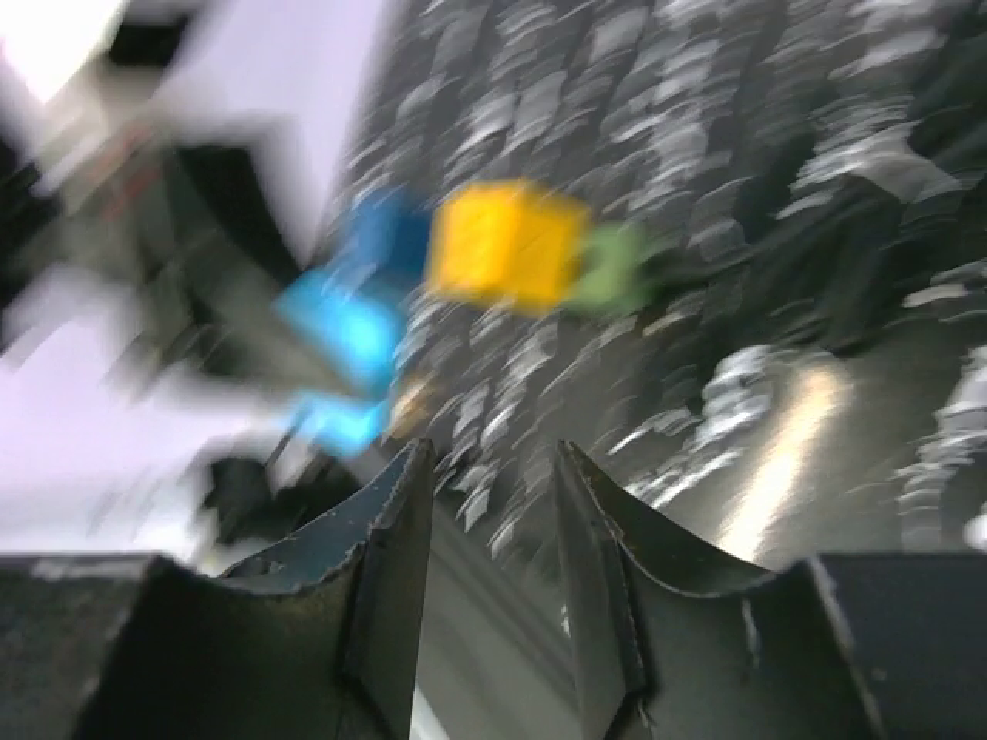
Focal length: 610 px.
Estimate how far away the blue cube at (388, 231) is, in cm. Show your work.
Real size: about 6.1 cm
Edges: (349, 225), (429, 238)
Apparent size = sqrt((429 - 349)^2 + (238 - 225)^2) = 81 px
Distance = focal length * real size / apparent size = 610 * 6.1 / 81 = 45.9 cm
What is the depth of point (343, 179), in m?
0.676
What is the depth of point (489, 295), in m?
0.347
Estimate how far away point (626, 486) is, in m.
0.366
